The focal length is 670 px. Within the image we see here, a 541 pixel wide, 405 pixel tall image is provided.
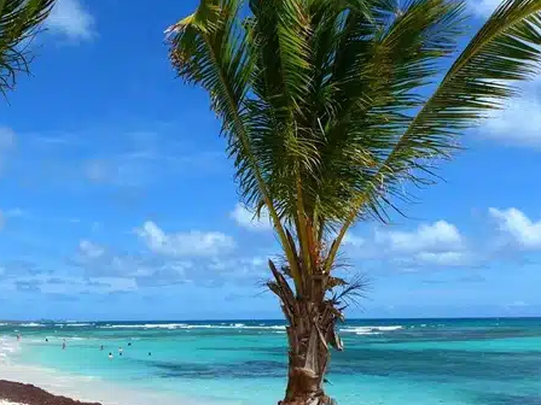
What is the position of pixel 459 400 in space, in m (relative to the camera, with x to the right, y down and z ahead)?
(5.79, 6.09, 21.63)

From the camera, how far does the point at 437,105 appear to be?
7159 mm

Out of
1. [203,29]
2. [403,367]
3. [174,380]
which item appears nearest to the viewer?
[203,29]

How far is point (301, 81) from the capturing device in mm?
7179

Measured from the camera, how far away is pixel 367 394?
76.0 feet

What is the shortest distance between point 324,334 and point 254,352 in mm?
40760

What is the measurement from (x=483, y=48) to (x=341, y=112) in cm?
159

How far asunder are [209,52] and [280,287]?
269 cm

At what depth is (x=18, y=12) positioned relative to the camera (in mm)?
7276

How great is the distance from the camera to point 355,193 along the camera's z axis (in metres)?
7.52

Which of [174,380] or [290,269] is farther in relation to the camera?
[174,380]

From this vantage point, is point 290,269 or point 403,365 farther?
point 403,365

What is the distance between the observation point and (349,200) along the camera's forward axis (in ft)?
24.7

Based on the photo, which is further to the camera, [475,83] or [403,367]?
[403,367]

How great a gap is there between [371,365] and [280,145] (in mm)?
29355

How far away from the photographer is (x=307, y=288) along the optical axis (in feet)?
24.6

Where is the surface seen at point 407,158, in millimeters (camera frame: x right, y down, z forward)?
(1471, -482, 7380)

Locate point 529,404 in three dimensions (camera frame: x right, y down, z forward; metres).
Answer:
(7.63, 5.95, 20.93)

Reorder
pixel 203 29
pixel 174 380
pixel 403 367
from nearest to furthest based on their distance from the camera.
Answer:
pixel 203 29
pixel 174 380
pixel 403 367

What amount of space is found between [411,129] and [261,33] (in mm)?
1928

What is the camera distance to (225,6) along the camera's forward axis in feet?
22.7

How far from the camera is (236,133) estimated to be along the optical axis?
7494 mm

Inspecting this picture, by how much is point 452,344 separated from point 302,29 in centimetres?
5586
